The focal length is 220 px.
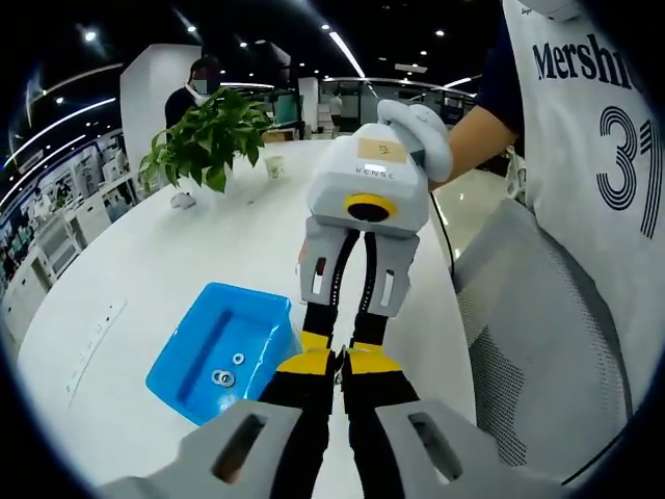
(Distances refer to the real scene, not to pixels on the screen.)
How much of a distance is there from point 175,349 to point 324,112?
645.5 cm

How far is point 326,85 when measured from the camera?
4.817 metres

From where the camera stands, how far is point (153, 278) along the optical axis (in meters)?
0.327

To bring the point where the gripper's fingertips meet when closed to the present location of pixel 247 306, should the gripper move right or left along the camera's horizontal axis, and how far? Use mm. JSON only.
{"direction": "left", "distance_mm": 116}

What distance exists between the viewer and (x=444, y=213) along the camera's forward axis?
2.272 m

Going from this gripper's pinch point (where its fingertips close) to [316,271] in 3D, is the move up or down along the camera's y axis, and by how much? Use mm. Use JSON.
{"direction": "up", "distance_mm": 43}

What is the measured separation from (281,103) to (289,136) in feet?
4.076

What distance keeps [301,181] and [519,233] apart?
0.647 m

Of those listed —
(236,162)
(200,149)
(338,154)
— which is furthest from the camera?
(236,162)

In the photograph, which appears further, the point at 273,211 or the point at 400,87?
the point at 400,87

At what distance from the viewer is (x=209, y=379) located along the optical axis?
0.625 ft

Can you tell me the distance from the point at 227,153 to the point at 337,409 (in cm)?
57.8

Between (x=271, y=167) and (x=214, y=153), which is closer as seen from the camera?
(x=214, y=153)

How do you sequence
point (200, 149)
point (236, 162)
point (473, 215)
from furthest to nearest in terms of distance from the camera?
point (473, 215)
point (236, 162)
point (200, 149)

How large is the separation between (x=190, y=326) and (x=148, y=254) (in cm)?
34.8

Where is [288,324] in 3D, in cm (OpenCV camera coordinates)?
(-5.4, 8.5, 23.5)

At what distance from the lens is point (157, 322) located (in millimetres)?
246

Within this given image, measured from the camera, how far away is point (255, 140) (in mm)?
507

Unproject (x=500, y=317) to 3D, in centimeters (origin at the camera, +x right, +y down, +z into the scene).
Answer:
(22.7, 9.3, 22.8)

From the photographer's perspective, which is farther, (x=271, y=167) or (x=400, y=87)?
(x=400, y=87)

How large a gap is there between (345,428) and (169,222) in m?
0.672

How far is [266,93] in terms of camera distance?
4.006 metres

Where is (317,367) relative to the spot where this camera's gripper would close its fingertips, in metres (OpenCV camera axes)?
(-0.012, -0.005, -0.025)

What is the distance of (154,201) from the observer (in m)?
0.700

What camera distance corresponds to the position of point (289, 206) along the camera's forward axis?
1.819 feet

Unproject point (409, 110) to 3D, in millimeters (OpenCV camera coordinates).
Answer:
(43, -81, 103)

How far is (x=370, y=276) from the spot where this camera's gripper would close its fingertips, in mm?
62
